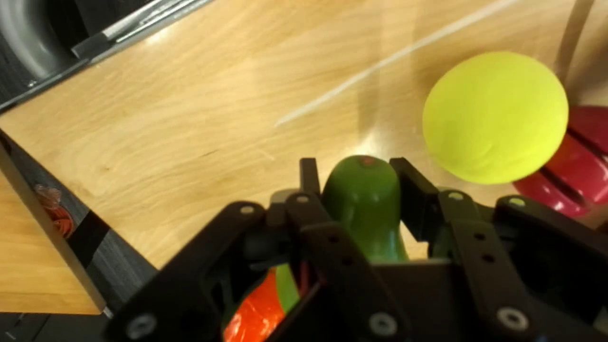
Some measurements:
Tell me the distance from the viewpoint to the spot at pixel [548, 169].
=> 6.8 inches.
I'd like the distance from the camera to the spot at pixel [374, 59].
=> 7.1 inches.
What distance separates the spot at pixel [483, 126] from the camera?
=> 5.9 inches.
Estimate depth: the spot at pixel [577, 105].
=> 7.0 inches.
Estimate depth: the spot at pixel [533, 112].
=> 5.7 inches.
